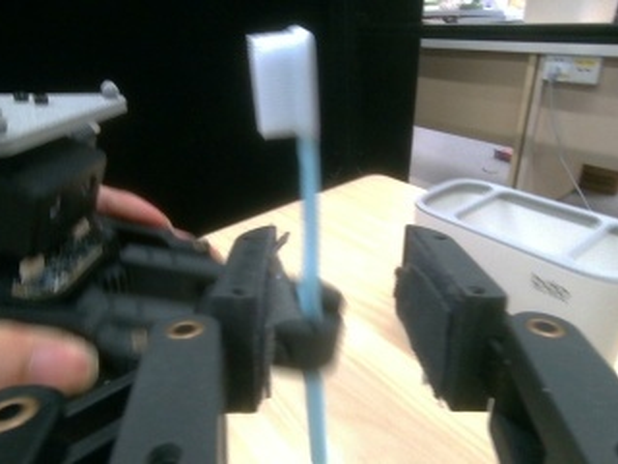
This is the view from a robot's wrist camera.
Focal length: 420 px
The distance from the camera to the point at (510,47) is 146.1 cm.
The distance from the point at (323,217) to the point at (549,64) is 127.9 cm.
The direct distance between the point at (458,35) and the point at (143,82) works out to 82.3 cm.
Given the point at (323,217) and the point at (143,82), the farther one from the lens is the point at (143,82).
